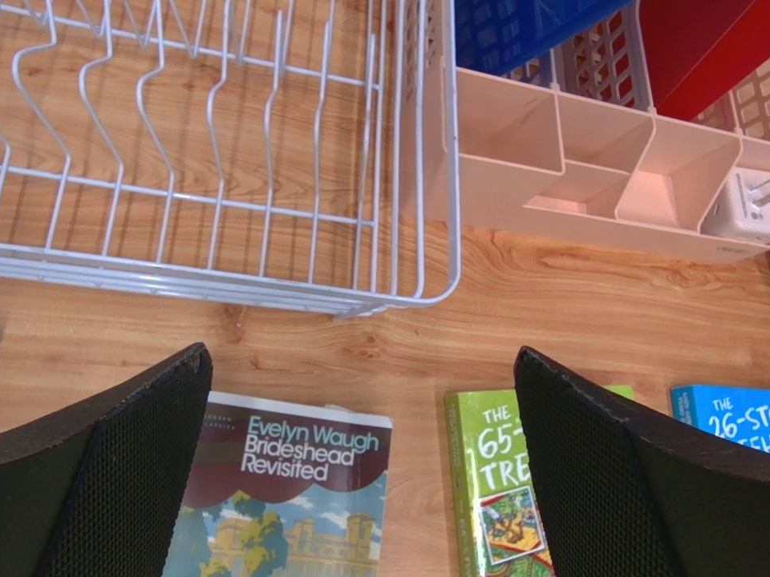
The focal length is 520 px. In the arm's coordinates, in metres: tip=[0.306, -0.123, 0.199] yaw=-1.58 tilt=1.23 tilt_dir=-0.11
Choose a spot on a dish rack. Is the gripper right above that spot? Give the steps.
Dish rack: at (162, 147)
Going straight down, the gripper lands at: (284, 417)
Offset right in the picture ≈ -0.090 m
Offset up in the picture ≈ 0.174 m
Picture right, in the arm's axes = (cos(yaw), sin(yaw)) = (cos(-1.58), sin(-1.58)) = (-0.009, -1.000)
Picture up, in the arm's axes = (-sin(yaw), cos(yaw)) = (1.000, -0.009)
Move = offset right × picture right + offset up × picture up = -0.090 × (-0.009, -1.000) + 0.174 × (1.000, -0.009) = (0.175, 0.088) m
New position = tip + move = (0.306, -0.123) + (0.175, 0.088) = (0.481, -0.035) m
Distance to move = √(0.175² + 0.088²) = 0.196 m
Lined up (within 0.02 m)? 0.196 ≥ 0.02, so no
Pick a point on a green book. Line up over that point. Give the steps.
Green book: at (501, 539)
Going straight down, the gripper lands at: (284, 417)
Offset right in the picture ≈ 0.136 m
Offset up in the picture ≈ -0.068 m
Picture right, in the arm's axes = (cos(yaw), sin(yaw)) = (cos(-1.58), sin(-1.58)) = (-0.009, -1.000)
Picture up, in the arm's axes = (-sin(yaw), cos(yaw)) = (1.000, -0.009)
Move = offset right × picture right + offset up × picture up = 0.136 × (-0.009, -1.000) + (-0.068) × (1.000, -0.009) = (-0.069, -0.135) m
New position = tip + move = (0.306, -0.123) + (-0.069, -0.135) = (0.237, -0.258) m
Distance to move = √((-0.069)² + (-0.135)²) = 0.152 m
Already lined up (within 0.02 m)? 0.152 ≥ 0.02, so no
